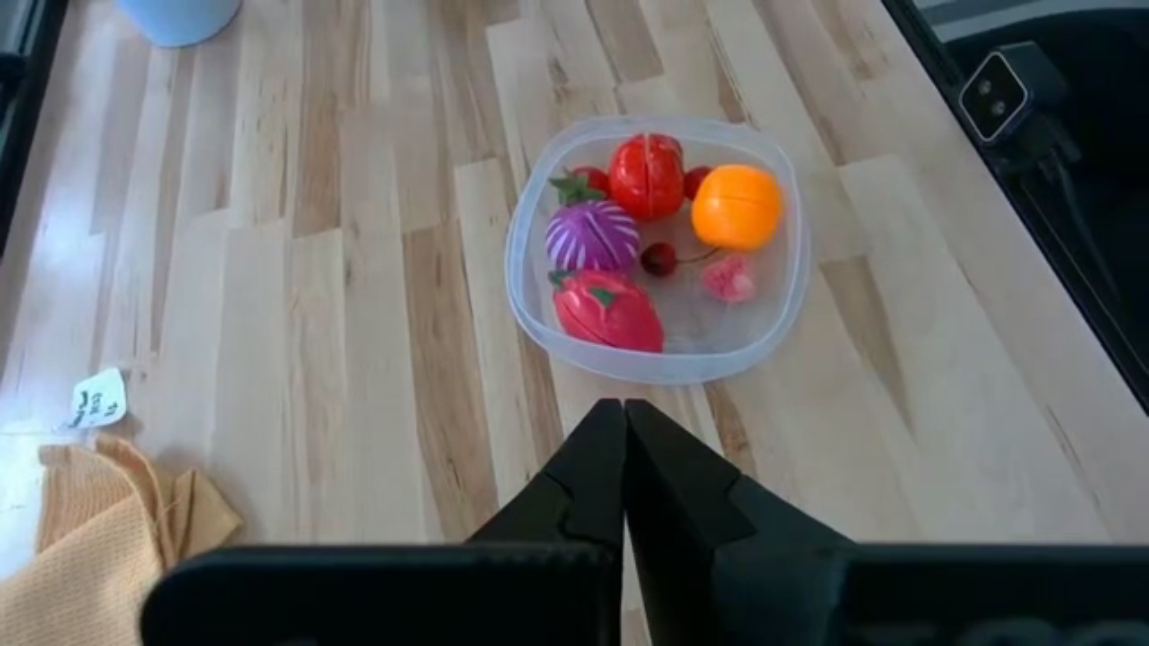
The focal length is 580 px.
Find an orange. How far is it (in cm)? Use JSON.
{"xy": [736, 212], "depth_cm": 33.7}
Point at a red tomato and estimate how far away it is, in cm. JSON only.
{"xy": [649, 158], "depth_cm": 35.5}
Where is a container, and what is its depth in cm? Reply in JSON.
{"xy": [724, 334], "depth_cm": 35.8}
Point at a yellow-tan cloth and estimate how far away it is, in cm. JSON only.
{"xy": [130, 519], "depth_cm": 34.1}
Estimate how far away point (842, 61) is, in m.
0.436
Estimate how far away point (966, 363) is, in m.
0.336
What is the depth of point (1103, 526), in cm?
29.6
